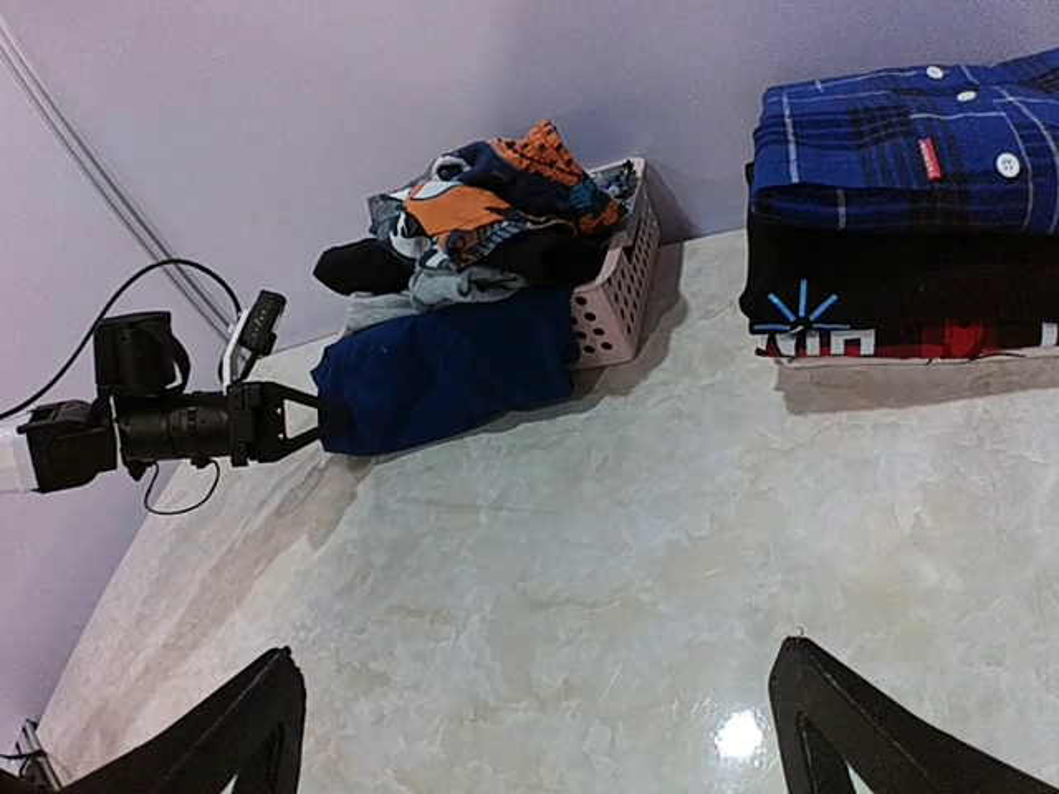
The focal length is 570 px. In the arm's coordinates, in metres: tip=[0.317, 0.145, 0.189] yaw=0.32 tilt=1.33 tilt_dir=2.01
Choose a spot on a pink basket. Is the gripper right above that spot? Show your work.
Pink basket: at (608, 305)
Spot straight below the gripper: (726, 790)
Error right in the picture ≈ 0.002 m
Error up in the picture ≈ 0.299 m
Picture right, in the arm's axes = (cos(yaw), sin(yaw)) = (cos(0.32), sin(0.32)) = (0.949, 0.315)
Picture up, in the arm's axes = (-sin(yaw), cos(yaw)) = (-0.315, 0.949)
Move = error right × picture right + error up × picture up = 0.002 × (0.949, 0.315) + 0.299 × (-0.315, 0.949) = (-0.092, 0.284) m
Target = tip + move = (0.317, 0.145) + (-0.092, 0.284) = (0.225, 0.429) m
Distance to move = √((-0.092)² + 0.284²) = 0.299 m
Lined up (within 0.02 m)? 0.299 ≥ 0.02, so no
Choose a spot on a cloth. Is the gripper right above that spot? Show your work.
Cloth: at (361, 265)
Spot straight below the gripper: (726, 790)
Error right in the picture ≈ -0.178 m
Error up in the picture ≈ 0.388 m
Picture right, in the arm's axes = (cos(yaw), sin(yaw)) = (cos(0.32), sin(0.32)) = (0.949, 0.315)
Picture up, in the arm's axes = (-sin(yaw), cos(yaw)) = (-0.315, 0.949)
Move = error right × picture right + error up × picture up = -0.178 × (0.949, 0.315) + 0.388 × (-0.315, 0.949) = (-0.291, 0.312) m
Target = tip + move = (0.317, 0.145) + (-0.291, 0.312) = (0.026, 0.457) m
Distance to move = √((-0.291)² + 0.312²) = 0.427 m
Lined up (within 0.02 m)? 0.427 ≥ 0.02, so no
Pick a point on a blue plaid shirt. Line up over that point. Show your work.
Blue plaid shirt: at (924, 148)
Spot straight below the gripper: (726, 790)
Error right in the picture ≈ 0.201 m
Error up in the picture ≈ 0.206 m
Picture right, in the arm's axes = (cos(yaw), sin(yaw)) = (cos(0.32), sin(0.32)) = (0.949, 0.315)
Picture up, in the arm's axes = (-sin(yaw), cos(yaw)) = (-0.315, 0.949)
Move = error right × picture right + error up × picture up = 0.201 × (0.949, 0.315) + 0.206 × (-0.315, 0.949) = (0.126, 0.259) m
Target = tip + move = (0.317, 0.145) + (0.126, 0.259) = (0.443, 0.404) m
Distance to move = √(0.126² + 0.259²) = 0.288 m
Already lined up (within 0.02 m)? 0.288 ≥ 0.02, so no
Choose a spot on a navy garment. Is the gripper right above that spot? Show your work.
Navy garment: at (421, 379)
Spot straight below the gripper: (726, 790)
Error right in the picture ≈ -0.162 m
Error up in the picture ≈ 0.318 m
Picture right, in the arm's axes = (cos(yaw), sin(yaw)) = (cos(0.32), sin(0.32)) = (0.949, 0.315)
Picture up, in the arm's axes = (-sin(yaw), cos(yaw)) = (-0.315, 0.949)
Move = error right × picture right + error up × picture up = -0.162 × (0.949, 0.315) + 0.318 × (-0.315, 0.949) = (-0.254, 0.251) m
Target = tip + move = (0.317, 0.145) + (-0.254, 0.251) = (0.063, 0.396) m
Distance to move = √((-0.254)² + 0.251²) = 0.357 m
Lined up (within 0.02 m)? 0.357 ≥ 0.02, so no
